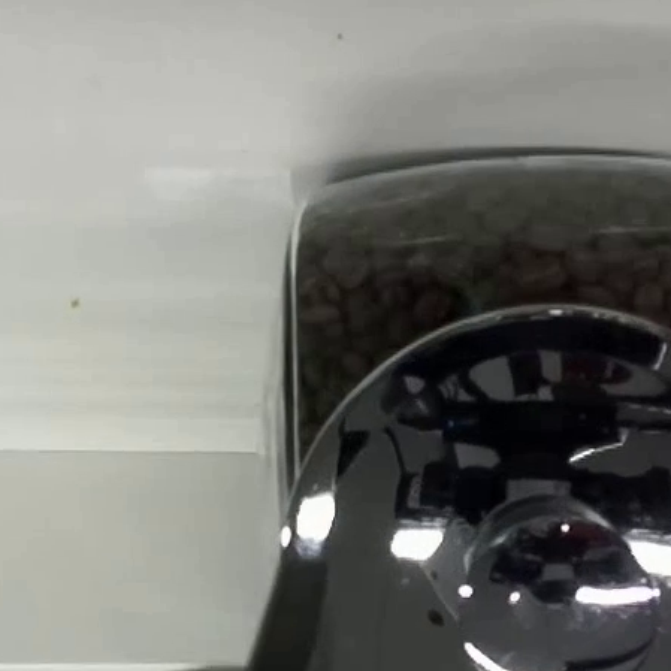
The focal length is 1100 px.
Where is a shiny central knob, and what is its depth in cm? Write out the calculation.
Pixel: (559, 595)
Edge pixels: (468, 554), (643, 657)
Apparent span = √((643 − 468)² + (657 − 554)²) = 203 px
Actual span ≈ 4.6 cm
Distance = focal length × actual span ÷ apparent span = 1100 × 4.6 ÷ 203 = 24.9 cm
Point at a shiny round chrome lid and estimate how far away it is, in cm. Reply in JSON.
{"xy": [552, 528], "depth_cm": 24.5}
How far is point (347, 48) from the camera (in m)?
0.314
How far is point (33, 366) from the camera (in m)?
0.441
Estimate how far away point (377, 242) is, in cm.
28.8
